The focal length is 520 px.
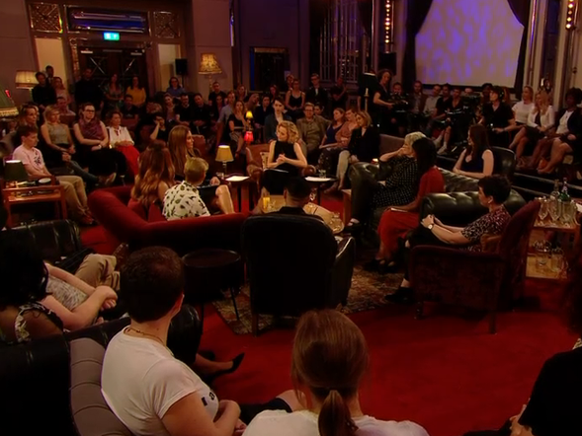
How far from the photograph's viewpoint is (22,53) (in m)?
10.6

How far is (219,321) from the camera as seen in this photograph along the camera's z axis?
3.70m

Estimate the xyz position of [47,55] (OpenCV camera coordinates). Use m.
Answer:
(-5.23, -3.50, 11.28)

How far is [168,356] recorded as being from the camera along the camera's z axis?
1.52 m

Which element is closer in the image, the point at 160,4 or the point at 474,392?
the point at 474,392

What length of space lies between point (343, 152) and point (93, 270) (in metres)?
4.60

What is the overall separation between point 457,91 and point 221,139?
4141 mm

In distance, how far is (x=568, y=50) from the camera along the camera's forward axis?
25.9ft

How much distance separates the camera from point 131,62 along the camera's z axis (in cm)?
1215

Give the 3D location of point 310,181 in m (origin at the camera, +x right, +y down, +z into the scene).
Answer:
(0.21, -0.39, 5.41)

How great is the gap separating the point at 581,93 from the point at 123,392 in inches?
292

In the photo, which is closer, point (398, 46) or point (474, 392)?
point (474, 392)

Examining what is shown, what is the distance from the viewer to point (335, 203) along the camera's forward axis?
268 inches

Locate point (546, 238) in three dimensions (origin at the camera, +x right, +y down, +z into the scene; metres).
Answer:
(2.47, 0.20, 4.97)

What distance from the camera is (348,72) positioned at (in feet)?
43.8

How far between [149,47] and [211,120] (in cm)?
327

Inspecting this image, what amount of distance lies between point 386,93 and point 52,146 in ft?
19.6

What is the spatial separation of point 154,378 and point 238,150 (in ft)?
22.0

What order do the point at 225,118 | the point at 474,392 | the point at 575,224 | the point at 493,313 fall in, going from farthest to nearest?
the point at 225,118
the point at 575,224
the point at 493,313
the point at 474,392

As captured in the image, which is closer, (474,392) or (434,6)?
(474,392)

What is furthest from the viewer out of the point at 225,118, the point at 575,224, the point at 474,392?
the point at 225,118

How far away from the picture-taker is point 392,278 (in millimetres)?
4391

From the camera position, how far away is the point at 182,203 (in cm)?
375
